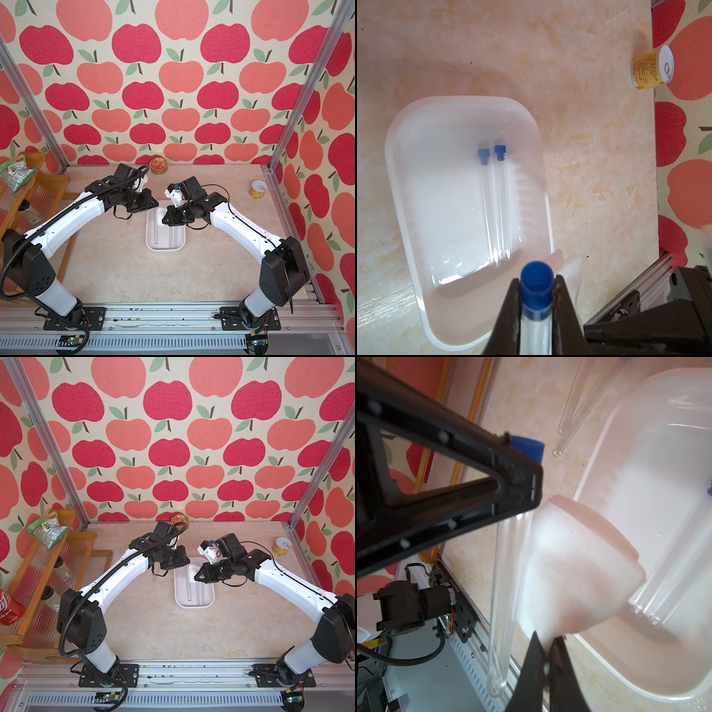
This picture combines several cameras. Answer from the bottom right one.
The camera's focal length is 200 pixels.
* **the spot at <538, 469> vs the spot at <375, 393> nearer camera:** the spot at <375, 393>
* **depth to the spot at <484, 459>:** 62 mm
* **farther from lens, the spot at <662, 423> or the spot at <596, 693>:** the spot at <596, 693>
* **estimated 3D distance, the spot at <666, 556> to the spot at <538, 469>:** 206 mm
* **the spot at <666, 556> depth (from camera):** 209 mm
